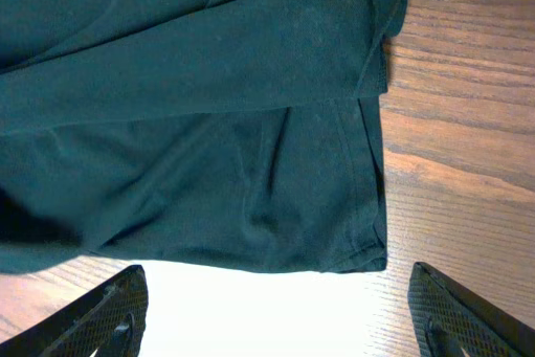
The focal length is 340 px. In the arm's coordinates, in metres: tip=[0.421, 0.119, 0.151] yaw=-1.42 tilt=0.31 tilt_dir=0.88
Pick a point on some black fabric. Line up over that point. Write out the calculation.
Black fabric: at (163, 128)
Where the gripper would land: (321, 173)
Offset right in the picture ≈ -0.126 m
Offset up in the picture ≈ 0.029 m
Picture right, in the arm's axes = (cos(yaw), sin(yaw)) = (cos(-1.42), sin(-1.42)) = (0.150, -0.989)
Picture up, in the arm's axes = (-sin(yaw), cos(yaw)) = (0.989, 0.150)
Move = offset right · picture right + offset up · picture up = -0.126 · (0.150, -0.989) + 0.029 · (0.989, 0.150) = (0.010, 0.129) m
Goal = tip + move = (0.421, 0.119) + (0.010, 0.129) = (0.431, 0.248) m
Length of the move = √(0.010² + 0.129²) = 0.129 m
Lined up before the move (within 0.02 m)? 0.129 ≥ 0.02, so no
